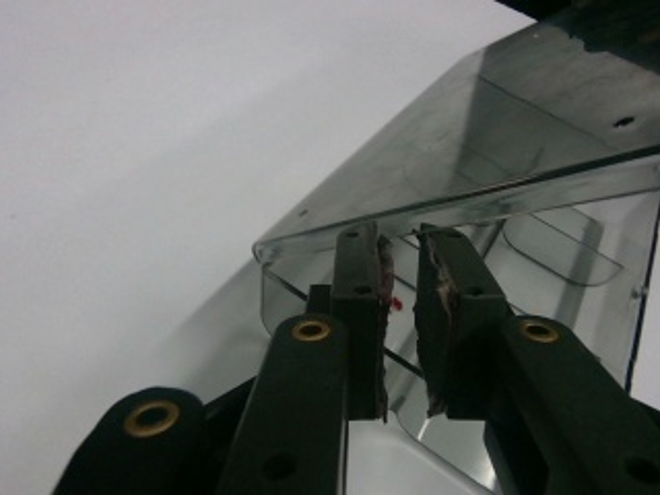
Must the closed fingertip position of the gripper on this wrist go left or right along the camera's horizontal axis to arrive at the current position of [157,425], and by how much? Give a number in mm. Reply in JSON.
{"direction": "left", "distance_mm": 39}

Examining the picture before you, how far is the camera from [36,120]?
23.6 cm

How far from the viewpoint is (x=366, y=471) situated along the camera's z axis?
0.518ft

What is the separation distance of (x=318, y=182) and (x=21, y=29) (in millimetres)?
208

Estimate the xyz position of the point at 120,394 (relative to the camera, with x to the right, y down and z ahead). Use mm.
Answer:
(-74, 52, 162)

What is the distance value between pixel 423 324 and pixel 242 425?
0.054 metres

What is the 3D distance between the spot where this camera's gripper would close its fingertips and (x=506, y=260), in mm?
137

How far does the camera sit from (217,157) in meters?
0.241

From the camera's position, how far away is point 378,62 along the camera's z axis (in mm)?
329

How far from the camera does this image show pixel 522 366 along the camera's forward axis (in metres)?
0.063

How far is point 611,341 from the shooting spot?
0.205 meters

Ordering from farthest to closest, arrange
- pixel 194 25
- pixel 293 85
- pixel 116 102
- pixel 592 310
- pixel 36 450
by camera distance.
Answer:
pixel 194 25, pixel 293 85, pixel 116 102, pixel 592 310, pixel 36 450

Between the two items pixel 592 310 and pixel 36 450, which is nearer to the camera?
pixel 36 450

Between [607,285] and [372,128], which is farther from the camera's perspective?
[372,128]

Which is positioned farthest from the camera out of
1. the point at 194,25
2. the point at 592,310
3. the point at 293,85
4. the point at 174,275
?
the point at 194,25

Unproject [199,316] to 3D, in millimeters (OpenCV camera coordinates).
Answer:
(-53, 28, 184)

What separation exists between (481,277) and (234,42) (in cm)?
28.9

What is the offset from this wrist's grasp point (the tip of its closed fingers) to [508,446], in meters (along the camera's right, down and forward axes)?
(0.012, 0.024, -0.043)

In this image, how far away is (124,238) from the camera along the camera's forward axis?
20.2 cm

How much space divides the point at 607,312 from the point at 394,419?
0.416 ft

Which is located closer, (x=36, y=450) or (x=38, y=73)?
(x=36, y=450)

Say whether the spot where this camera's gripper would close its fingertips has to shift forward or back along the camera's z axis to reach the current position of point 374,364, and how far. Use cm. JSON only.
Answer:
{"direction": "back", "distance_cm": 3.3}

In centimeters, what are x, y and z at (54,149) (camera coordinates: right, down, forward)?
(-13.4, -4.8, 22.7)

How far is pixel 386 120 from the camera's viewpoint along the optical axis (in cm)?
28.6

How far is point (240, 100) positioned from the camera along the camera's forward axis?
274 mm

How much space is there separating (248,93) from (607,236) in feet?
0.755

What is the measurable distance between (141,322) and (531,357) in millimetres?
155
